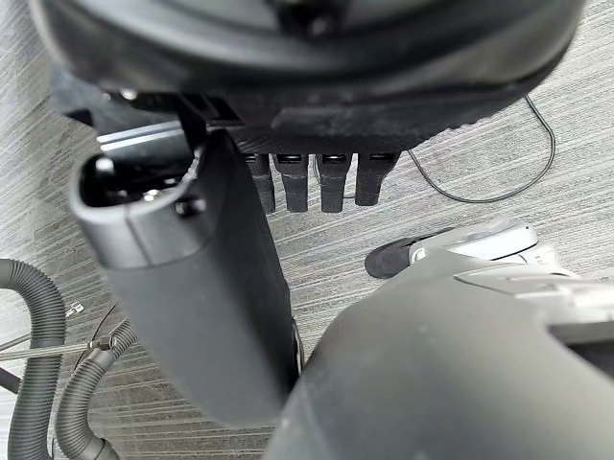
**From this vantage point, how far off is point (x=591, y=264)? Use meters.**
0.464 meters

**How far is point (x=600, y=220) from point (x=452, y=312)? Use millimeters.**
562 millimeters

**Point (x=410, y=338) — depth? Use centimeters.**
8.2 centimeters

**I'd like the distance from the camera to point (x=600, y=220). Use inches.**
18.1 inches

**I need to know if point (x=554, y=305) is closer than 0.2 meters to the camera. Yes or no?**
Yes

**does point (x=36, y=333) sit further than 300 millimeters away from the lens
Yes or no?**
Yes

